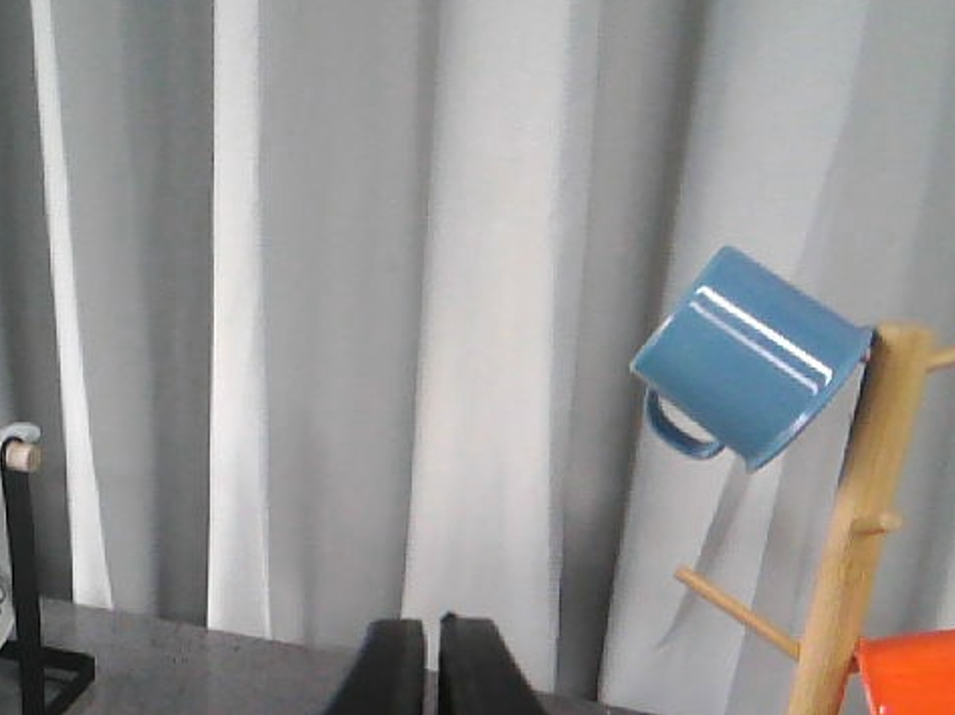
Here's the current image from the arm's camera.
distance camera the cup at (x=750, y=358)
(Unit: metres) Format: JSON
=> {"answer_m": 0.377}
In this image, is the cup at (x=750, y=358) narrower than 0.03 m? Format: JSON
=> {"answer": false}
